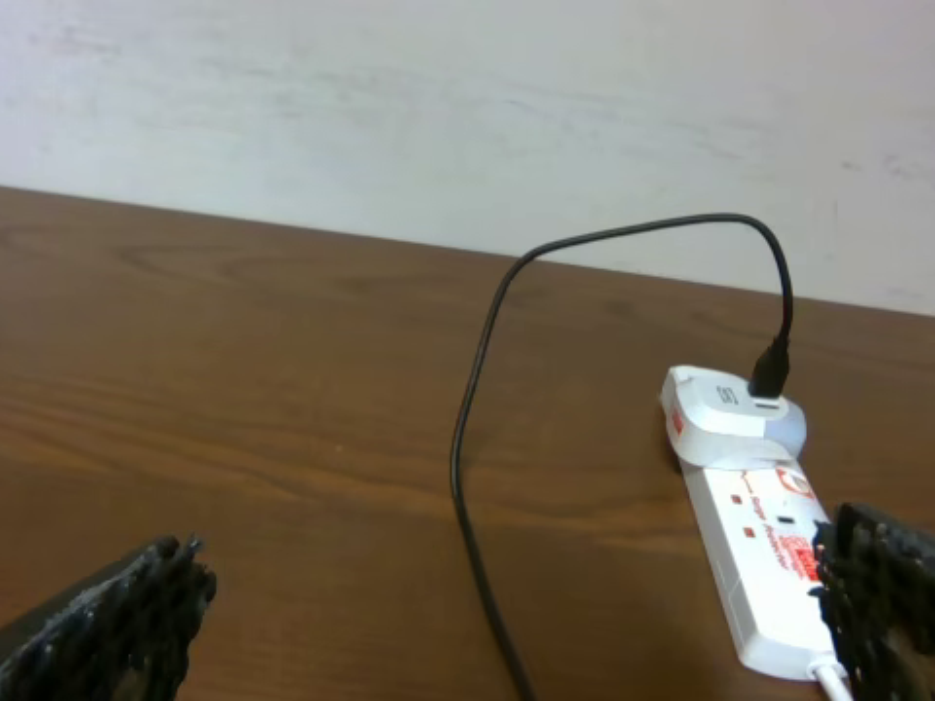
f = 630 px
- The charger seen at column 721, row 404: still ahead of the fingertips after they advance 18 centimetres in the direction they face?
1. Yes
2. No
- 1. Yes
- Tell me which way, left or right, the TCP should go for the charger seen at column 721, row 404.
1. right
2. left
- 1. right
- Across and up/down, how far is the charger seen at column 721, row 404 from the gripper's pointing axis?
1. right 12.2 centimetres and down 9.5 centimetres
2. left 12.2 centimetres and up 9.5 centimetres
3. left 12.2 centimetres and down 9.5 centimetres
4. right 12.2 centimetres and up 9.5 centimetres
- 1. right 12.2 centimetres and down 9.5 centimetres
